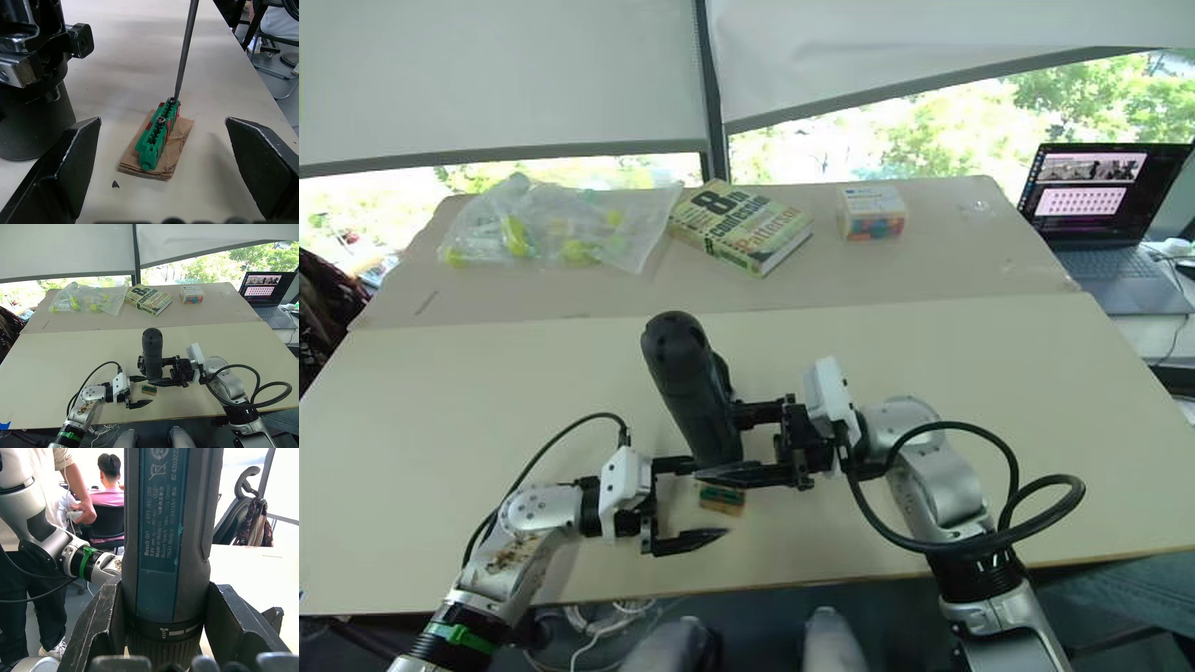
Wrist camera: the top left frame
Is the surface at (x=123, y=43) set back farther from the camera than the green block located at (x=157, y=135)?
yes
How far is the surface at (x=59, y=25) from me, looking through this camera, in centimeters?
Approximately 6.9cm.
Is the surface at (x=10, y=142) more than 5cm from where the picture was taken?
yes
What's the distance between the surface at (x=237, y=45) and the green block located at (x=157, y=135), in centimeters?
I get 19.4cm.
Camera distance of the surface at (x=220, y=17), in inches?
The camera is 12.5in from the surface at (x=220, y=17).
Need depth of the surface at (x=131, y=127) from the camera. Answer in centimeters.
About 12.0cm from the camera.
